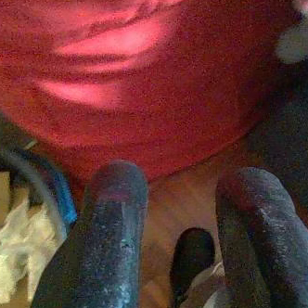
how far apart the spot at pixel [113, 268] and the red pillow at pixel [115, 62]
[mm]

About 251 mm.

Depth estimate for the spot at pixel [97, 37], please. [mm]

Roughly 249 mm.

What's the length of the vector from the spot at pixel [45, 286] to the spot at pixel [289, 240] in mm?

The distance is about 43 mm.

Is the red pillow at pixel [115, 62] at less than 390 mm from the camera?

Yes

